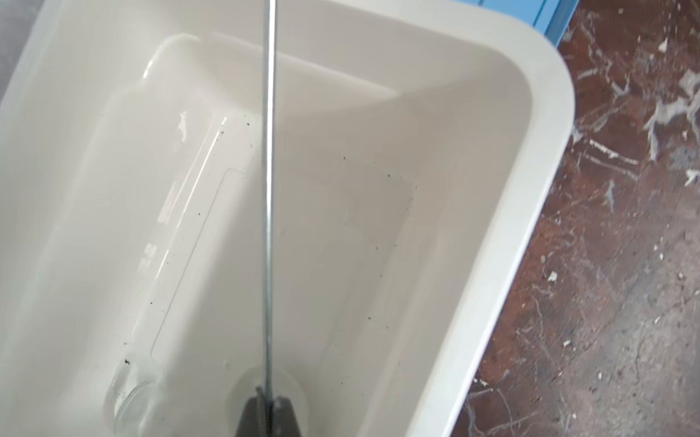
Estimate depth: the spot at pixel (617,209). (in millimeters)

approximately 311 mm

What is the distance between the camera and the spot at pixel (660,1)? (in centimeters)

approximately 32.3 cm

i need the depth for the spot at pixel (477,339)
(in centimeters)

approximately 14.0 cm

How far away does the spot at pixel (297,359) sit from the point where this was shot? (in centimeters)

approximately 30.7 cm

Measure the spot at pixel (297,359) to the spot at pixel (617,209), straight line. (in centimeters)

approximately 25.1 cm

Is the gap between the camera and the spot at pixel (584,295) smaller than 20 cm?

nope

